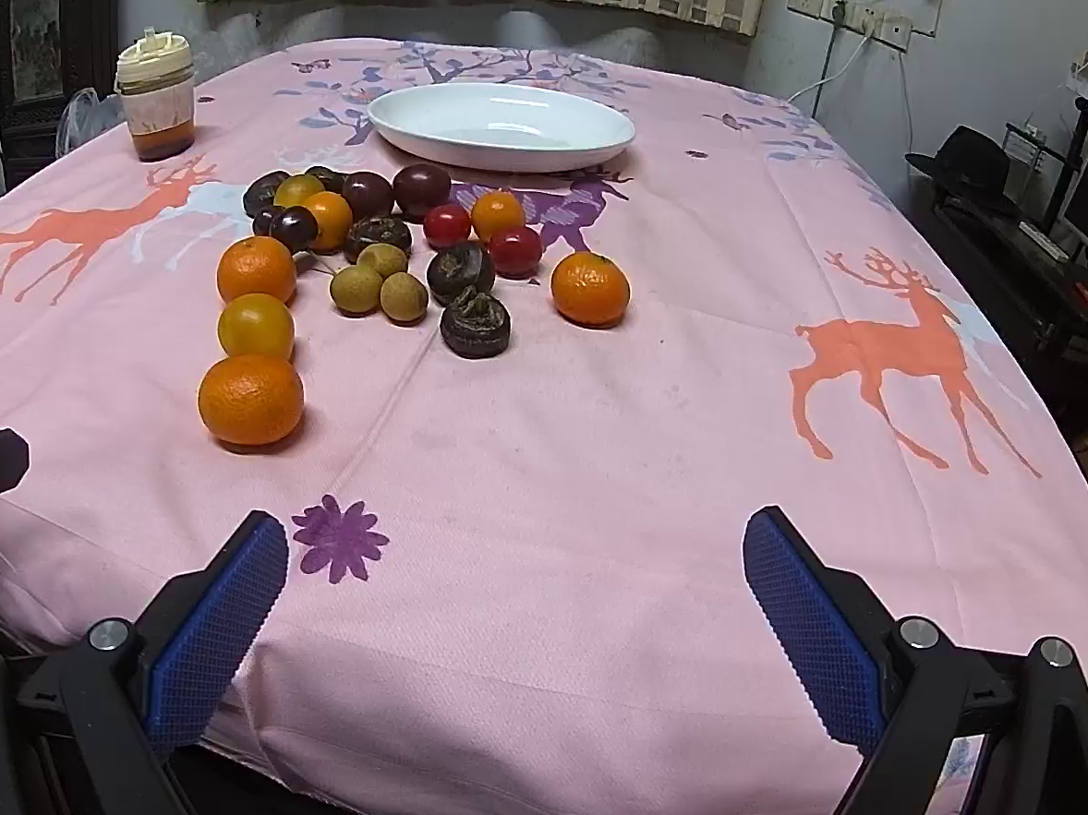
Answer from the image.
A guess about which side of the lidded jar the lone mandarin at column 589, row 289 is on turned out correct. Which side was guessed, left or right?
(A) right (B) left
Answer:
A
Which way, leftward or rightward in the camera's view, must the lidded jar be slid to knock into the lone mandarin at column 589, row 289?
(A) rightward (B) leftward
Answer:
A
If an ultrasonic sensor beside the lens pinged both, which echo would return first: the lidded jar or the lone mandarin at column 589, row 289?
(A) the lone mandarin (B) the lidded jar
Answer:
A
